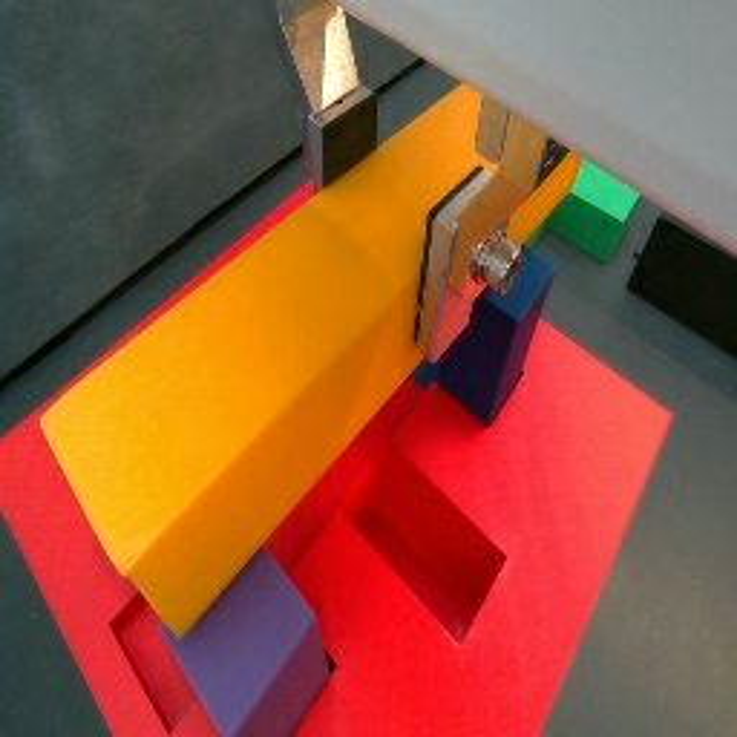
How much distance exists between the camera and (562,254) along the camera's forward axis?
34.6 centimetres

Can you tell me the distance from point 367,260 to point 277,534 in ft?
0.374

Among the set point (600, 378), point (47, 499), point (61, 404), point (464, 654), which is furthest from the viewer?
point (600, 378)

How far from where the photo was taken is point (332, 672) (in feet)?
0.558

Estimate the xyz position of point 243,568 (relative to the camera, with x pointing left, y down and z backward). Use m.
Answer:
(0.032, 0.041, -0.123)

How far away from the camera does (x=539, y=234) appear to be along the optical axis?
349 mm

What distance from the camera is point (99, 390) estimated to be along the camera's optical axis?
10.0 cm

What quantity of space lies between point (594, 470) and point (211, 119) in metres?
0.332

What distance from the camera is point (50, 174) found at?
302 mm

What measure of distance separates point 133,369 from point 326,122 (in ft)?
0.230

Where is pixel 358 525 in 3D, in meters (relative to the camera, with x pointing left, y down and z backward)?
(0.001, 0.060, -0.234)

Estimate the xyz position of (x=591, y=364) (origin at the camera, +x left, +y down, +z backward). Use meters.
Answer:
(-0.117, -0.003, -0.227)

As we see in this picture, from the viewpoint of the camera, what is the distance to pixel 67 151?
308 mm

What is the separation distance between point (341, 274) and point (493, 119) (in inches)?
1.79

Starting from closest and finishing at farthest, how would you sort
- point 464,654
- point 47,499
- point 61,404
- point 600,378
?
point 61,404 → point 464,654 → point 47,499 → point 600,378

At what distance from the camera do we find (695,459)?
0.262 m

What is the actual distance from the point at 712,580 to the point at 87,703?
0.309 metres

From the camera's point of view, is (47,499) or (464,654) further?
(47,499)

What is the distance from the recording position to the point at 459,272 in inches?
4.41

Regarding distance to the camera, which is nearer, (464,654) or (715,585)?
(464,654)

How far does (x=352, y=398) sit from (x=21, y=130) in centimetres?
30.7

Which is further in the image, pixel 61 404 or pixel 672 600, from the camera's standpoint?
pixel 672 600

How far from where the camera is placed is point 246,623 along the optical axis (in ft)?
0.381
